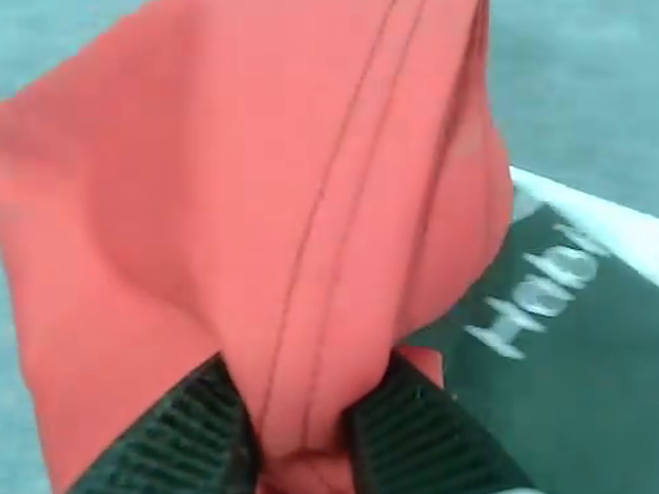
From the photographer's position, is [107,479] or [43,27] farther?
[43,27]

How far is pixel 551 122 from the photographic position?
25.2 centimetres

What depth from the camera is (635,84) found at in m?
0.26

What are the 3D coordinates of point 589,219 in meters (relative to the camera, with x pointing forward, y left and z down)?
(0.239, -0.106, -0.011)

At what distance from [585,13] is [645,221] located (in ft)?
0.30

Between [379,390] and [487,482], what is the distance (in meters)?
0.03

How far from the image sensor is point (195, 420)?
0.320 ft

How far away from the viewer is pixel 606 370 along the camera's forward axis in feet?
0.71

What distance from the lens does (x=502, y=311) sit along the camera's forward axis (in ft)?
0.72

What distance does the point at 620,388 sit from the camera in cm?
21.4

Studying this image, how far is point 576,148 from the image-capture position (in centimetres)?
25.5

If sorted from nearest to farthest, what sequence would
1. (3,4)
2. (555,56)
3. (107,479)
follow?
(107,479) → (3,4) → (555,56)

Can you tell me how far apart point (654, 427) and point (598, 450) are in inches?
0.90

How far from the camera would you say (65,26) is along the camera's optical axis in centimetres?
21.4

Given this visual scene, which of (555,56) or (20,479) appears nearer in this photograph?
(20,479)

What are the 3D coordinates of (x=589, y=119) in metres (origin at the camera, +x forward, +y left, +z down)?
(0.256, -0.113, -0.055)

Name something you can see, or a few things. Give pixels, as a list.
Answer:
- red shirt (256, 184)

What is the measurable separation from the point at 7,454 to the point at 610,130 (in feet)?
0.90
